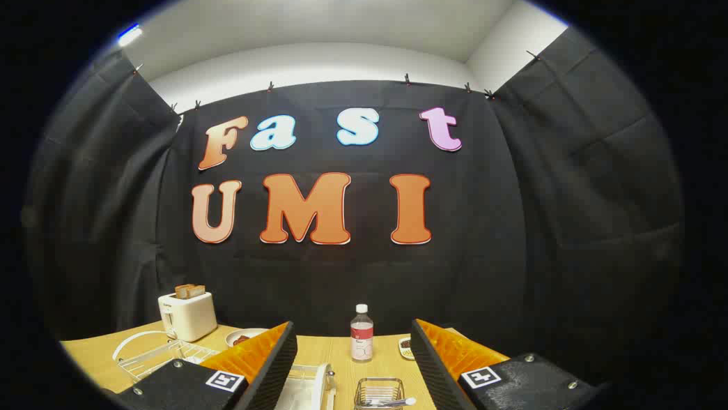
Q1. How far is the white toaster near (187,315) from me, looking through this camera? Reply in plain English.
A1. Somewhere near 42.1 cm.

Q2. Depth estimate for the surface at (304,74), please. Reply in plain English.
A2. Depth: 110.0 cm.

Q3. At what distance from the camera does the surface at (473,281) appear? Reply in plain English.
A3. About 76.6 cm.

